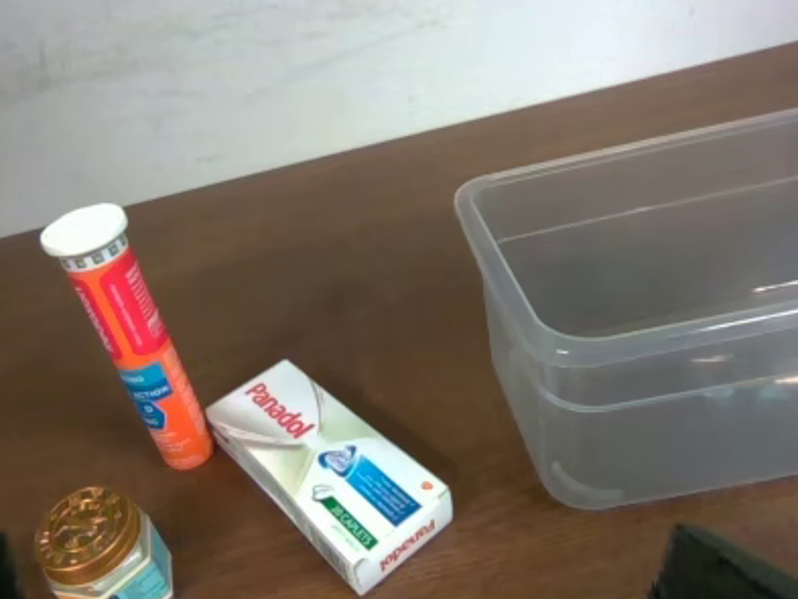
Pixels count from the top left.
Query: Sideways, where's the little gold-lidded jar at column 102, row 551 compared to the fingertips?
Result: I'd say 0.09 m to the left.
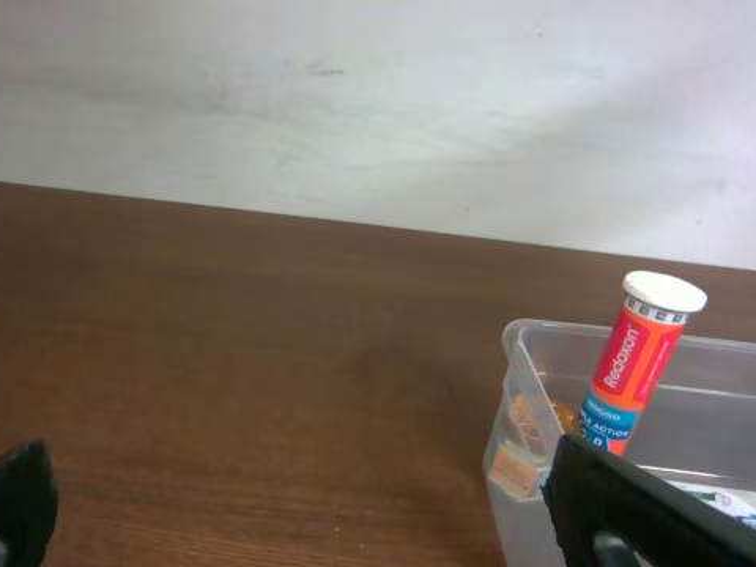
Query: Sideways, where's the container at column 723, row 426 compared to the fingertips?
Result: I'd say 0.25 m to the right.
